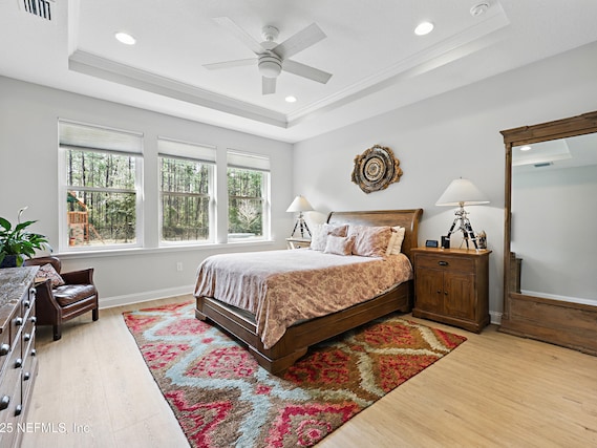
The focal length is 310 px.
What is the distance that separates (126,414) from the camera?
1.85 meters

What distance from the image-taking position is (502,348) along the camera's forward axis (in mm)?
2629

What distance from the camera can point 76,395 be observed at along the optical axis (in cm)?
205

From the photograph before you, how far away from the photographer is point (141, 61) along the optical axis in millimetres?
3365

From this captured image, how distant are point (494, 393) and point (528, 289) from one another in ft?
4.64

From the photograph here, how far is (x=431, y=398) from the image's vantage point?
6.37 ft

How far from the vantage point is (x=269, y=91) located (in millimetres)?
3112

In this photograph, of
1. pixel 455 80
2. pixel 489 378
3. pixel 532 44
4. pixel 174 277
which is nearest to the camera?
pixel 489 378

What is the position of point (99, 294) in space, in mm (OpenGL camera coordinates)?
(-2556, -905, -4034)

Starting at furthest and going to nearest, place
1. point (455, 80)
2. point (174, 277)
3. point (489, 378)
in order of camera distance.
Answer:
point (174, 277) → point (455, 80) → point (489, 378)

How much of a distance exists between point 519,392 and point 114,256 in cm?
447

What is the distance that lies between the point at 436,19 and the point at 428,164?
1.71 metres

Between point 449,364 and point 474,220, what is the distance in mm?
1765

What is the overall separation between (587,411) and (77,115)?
18.0 ft

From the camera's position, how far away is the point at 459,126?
11.7 ft

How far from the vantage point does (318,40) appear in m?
2.27

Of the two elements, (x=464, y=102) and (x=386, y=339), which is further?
(x=464, y=102)

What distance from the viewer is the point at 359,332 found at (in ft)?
10.0

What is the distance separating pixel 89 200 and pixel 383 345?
3.97m

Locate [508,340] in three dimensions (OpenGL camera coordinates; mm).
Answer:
(1980, -1098, -2798)

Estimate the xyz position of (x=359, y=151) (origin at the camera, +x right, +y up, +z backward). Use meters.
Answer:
(0.96, 1.13, -4.75)

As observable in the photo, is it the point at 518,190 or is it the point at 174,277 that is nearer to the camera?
the point at 518,190

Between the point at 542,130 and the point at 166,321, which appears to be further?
the point at 166,321
